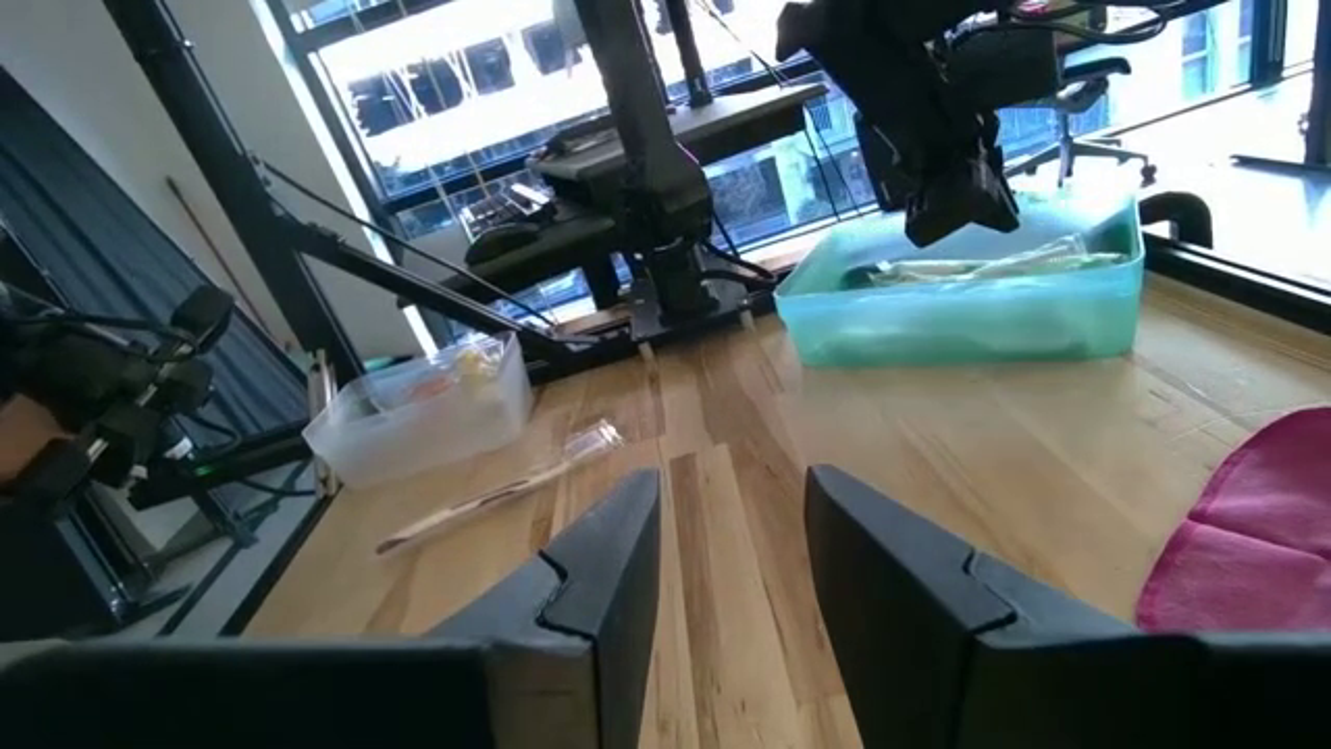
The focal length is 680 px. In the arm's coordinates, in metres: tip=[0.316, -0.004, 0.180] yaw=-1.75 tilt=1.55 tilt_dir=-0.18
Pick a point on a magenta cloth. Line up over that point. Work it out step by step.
Magenta cloth: pixel (1240, 575)
Where the gripper would land: below the image
Offset right in the image ≈ 0.173 m
Offset up in the image ≈ 0.131 m
Image right, in the arm's axes = (cos(yaw), sin(yaw)) = (cos(-1.75), sin(-1.75)) = (-0.178, -0.984)
Image up, in the arm's axes = (-sin(yaw), cos(yaw)) = (0.984, -0.178)
Move = offset right × image right + offset up × image up = 0.173 × (-0.178, -0.984) + 0.131 × (0.984, -0.178) = (0.098, -0.194) m
Goal = tip + move = (0.316, -0.004) + (0.098, -0.194) = (0.414, -0.198) m
Length of the move = √(0.098² + (-0.194)²) = 0.217 m
Lined up to begin with (within 0.02 m)? 0.217 ≥ 0.02, so no
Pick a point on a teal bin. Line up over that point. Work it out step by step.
Teal bin: pixel (1061, 315)
Where the gripper would land: below the image
Offset right in the image ≈ 0.209 m
Offset up in the image ≈ 0.332 m
Image right, in the arm's axes = (cos(yaw), sin(yaw)) = (cos(-1.75), sin(-1.75)) = (-0.178, -0.984)
Image up, in the arm's axes = (-sin(yaw), cos(yaw)) = (0.984, -0.178)
Move = offset right × image right + offset up × image up = 0.209 × (-0.178, -0.984) + 0.332 × (0.984, -0.178) = (0.289, -0.265) m
Goal = tip + move = (0.316, -0.004) + (0.289, -0.265) = (0.605, -0.269) m
Length of the move = √(0.289² + (-0.265)²) = 0.392 m
Lined up to begin with (within 0.02 m)? 0.392 ≥ 0.02, so no
